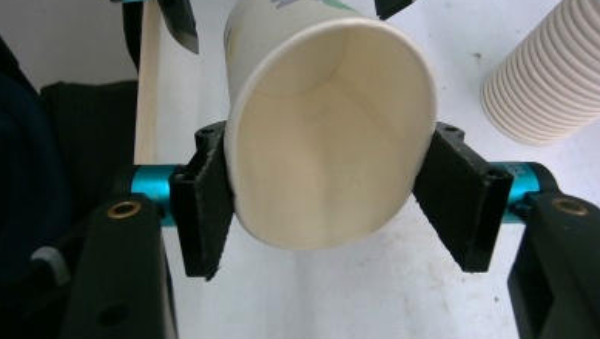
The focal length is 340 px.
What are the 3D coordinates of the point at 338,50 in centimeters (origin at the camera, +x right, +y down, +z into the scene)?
(1.5, -4.6, 12.7)

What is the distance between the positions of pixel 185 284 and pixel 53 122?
253 millimetres

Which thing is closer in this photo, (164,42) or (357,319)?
(357,319)

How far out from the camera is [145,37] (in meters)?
0.253

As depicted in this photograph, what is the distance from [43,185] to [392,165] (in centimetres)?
30.6

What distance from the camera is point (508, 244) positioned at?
0.215 metres

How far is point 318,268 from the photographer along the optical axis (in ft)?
0.646

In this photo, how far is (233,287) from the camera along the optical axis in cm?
18.8

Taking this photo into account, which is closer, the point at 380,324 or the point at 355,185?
the point at 355,185

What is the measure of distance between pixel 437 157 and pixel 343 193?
0.034 meters

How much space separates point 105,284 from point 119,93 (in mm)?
353

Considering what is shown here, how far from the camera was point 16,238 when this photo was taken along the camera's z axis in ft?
0.840

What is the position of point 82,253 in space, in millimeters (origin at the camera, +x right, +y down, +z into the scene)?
(-38, 15, 58)

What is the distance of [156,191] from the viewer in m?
0.079

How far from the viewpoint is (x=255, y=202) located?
99mm

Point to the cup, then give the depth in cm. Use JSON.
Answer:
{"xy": [327, 147], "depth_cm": 12.8}

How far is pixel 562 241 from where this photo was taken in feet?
0.203
